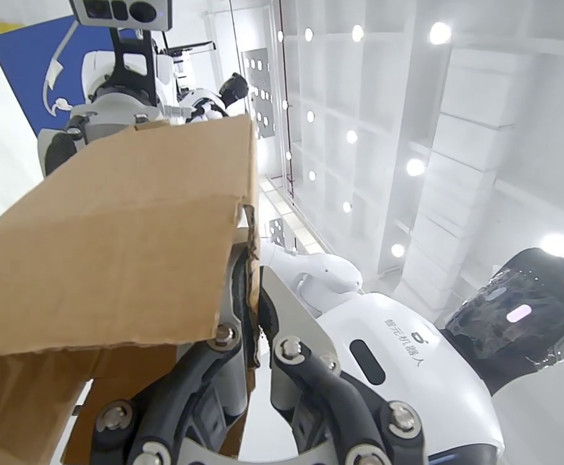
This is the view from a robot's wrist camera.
which is nearer, the point at x=448, y=422 or the point at x=20, y=50
The point at x=448, y=422
how far the point at x=422, y=0 from the point at x=482, y=275
372.9 centimeters
Ranking the point at x=306, y=414 and the point at x=530, y=191 by distance from the camera, which comes out farther?
The point at x=530, y=191
Tell me how far into the scene the point at x=63, y=309 sits, measured from the camera.
5.9 centimeters
Depth reading at the point at x=422, y=0?
414.2 centimeters
Say the depth of the point at x=482, y=275.
420.0 centimeters
What's the distance between the point at x=530, y=191 and the point at x=306, y=414?
466.6 centimeters
